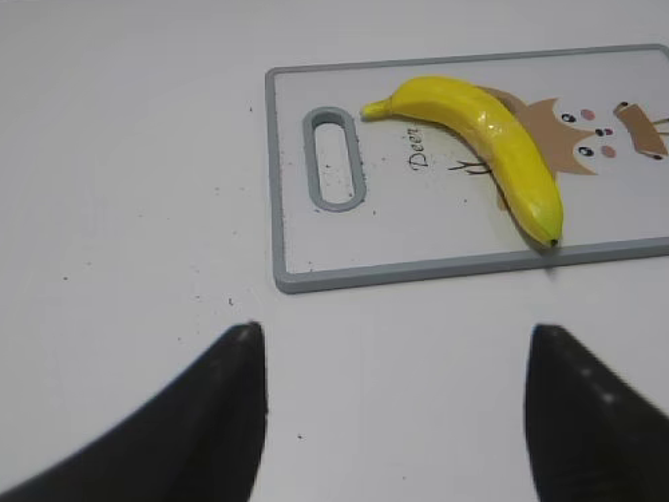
<question>To get my fingers lined up with the banana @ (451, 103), which way and how far do I move sideways?
Options: left 5 cm | right 5 cm</question>
<answer>right 5 cm</answer>
<question>How far is the fingertip position from the cutting board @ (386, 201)?
Options: 62 cm | 18 cm | 33 cm</question>
<answer>33 cm</answer>
<question>How far past the fingertips, in the pointing direction, is the banana?
Options: 71 cm | 20 cm | 37 cm</question>
<answer>37 cm</answer>
